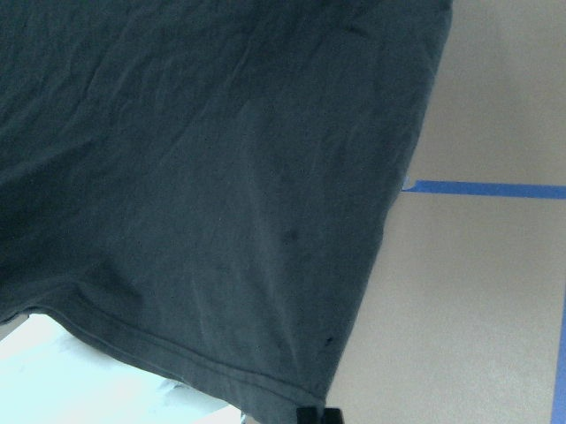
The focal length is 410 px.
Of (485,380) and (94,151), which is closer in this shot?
(485,380)

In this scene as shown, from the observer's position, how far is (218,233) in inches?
12.92

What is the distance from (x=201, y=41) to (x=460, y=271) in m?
0.287

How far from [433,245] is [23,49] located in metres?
0.432

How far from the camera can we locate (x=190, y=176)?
1.122 feet

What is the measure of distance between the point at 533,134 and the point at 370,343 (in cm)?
20.3

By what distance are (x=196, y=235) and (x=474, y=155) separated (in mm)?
226

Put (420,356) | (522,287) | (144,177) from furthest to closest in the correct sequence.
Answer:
(144,177)
(420,356)
(522,287)

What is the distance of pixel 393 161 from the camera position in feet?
1.024

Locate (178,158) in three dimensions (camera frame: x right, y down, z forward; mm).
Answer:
(-90, -44, 348)

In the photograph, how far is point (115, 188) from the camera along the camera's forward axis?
35.6cm

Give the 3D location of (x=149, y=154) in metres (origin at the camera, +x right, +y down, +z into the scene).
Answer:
(-0.117, -0.049, 0.355)

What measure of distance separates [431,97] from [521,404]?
0.786 feet

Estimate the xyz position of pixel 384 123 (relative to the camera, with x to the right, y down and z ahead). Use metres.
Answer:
(0.077, -0.068, 0.316)

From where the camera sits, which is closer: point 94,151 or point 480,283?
point 480,283

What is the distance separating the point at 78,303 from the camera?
32.4cm

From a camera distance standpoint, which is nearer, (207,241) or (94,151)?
(207,241)

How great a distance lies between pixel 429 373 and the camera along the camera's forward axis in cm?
32.2

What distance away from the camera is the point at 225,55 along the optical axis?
348 millimetres

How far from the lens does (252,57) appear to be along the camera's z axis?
34.2 centimetres

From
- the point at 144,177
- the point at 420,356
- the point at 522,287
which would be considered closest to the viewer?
the point at 522,287

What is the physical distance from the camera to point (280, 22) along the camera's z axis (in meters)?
0.339

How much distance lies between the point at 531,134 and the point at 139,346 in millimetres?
333
